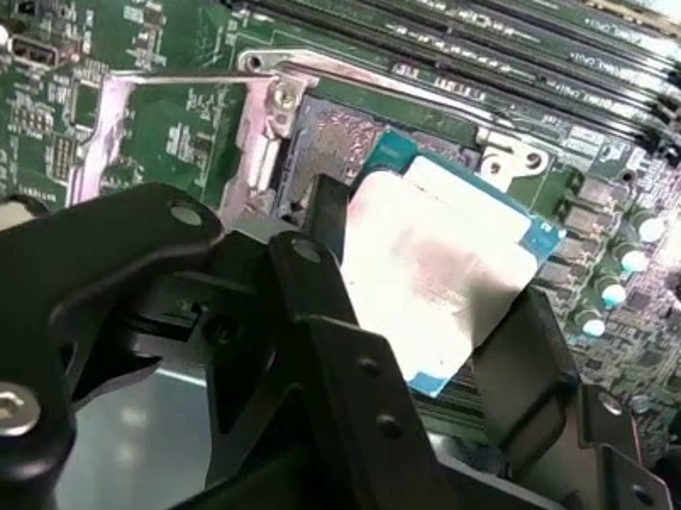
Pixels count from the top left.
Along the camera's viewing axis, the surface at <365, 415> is 7.9 centimeters out.
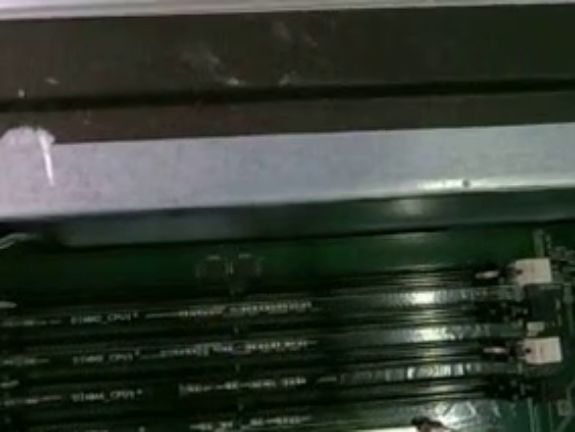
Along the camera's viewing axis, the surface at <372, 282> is 23.2 centimeters out.
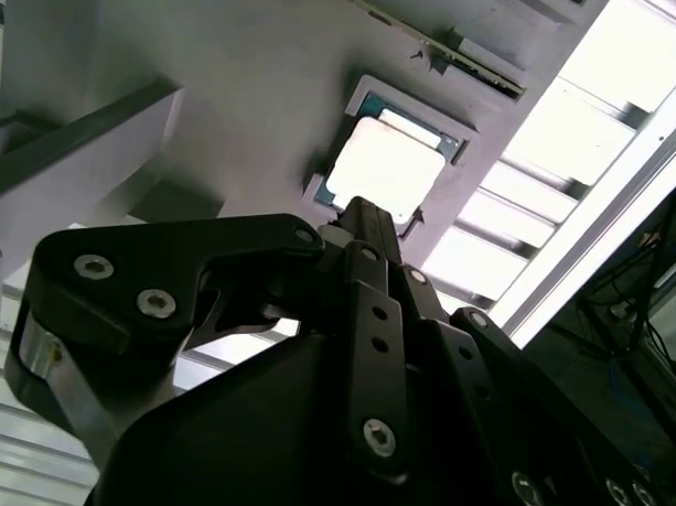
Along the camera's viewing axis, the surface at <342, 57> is 18.3 centimeters out.
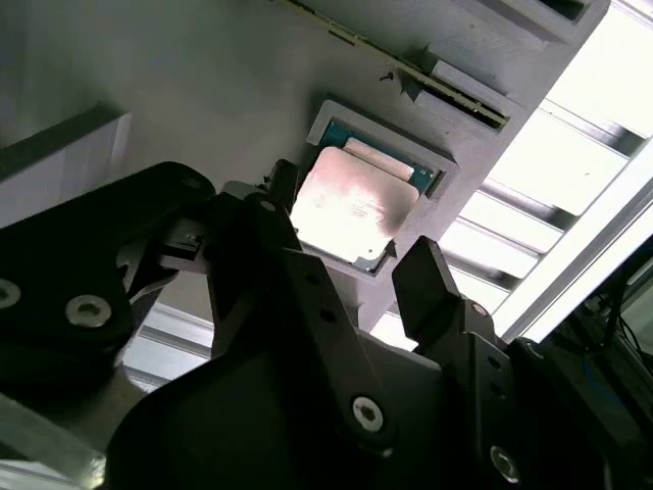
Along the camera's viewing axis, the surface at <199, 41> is 14.6 centimeters out.
